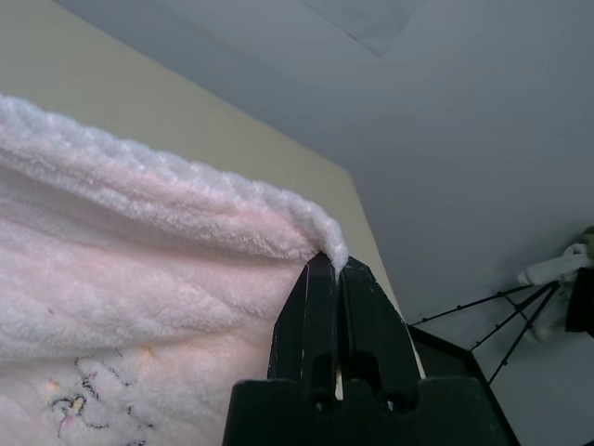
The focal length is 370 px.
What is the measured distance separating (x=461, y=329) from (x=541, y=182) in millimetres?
812

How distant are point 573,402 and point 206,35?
6.114ft

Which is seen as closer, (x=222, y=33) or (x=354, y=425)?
(x=354, y=425)

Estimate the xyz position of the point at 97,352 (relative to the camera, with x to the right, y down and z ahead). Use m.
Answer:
(-0.076, 0.051, 0.145)

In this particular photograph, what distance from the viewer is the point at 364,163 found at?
104.2cm

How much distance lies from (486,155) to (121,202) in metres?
1.148

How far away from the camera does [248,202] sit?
13.2cm

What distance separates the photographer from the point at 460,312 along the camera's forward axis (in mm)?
1587

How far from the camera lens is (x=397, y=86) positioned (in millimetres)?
898

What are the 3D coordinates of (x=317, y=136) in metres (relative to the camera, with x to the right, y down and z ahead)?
(0.075, -0.233, 0.967)

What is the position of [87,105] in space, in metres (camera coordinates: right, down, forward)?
(-0.271, -0.160, 0.488)

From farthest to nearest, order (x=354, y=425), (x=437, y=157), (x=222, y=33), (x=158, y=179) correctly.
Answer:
(x=437, y=157), (x=222, y=33), (x=158, y=179), (x=354, y=425)

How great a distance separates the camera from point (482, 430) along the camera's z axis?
2.45 inches

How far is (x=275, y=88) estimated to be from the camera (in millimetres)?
875

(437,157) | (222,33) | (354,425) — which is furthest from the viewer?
(437,157)

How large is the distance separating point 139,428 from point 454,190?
3.819 feet

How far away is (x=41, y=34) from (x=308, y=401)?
0.699 meters

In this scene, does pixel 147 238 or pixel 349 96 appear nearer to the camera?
pixel 147 238

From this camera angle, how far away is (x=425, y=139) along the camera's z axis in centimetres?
100.6

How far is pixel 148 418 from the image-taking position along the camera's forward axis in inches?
5.68

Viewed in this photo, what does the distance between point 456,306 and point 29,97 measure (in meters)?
1.601

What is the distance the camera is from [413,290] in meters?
1.463

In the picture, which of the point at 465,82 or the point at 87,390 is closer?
the point at 87,390
